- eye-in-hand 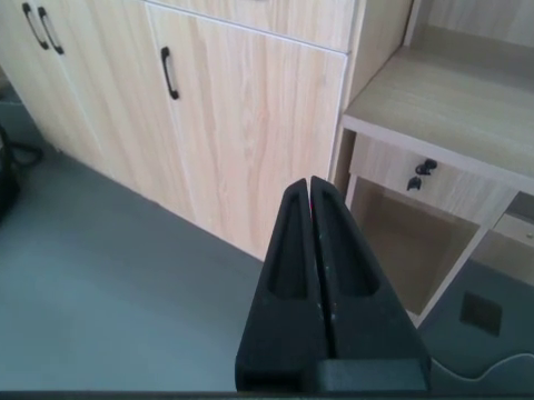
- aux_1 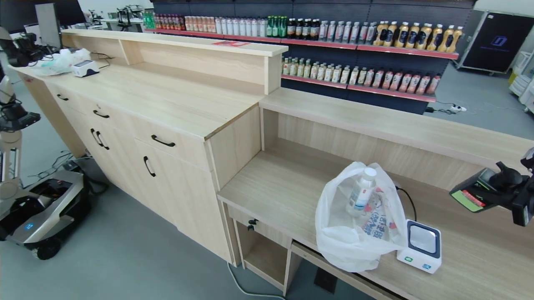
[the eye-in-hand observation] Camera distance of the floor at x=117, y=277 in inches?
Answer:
40.3 in
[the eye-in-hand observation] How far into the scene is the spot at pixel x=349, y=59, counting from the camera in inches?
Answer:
21.5 in
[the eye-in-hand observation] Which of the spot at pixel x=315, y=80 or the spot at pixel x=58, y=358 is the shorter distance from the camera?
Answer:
The spot at pixel x=315, y=80
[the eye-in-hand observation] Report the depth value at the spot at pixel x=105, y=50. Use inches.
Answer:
31.3 in
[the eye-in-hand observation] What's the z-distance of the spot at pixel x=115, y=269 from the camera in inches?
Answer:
40.9 in
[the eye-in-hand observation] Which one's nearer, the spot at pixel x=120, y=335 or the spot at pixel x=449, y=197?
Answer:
The spot at pixel x=449, y=197
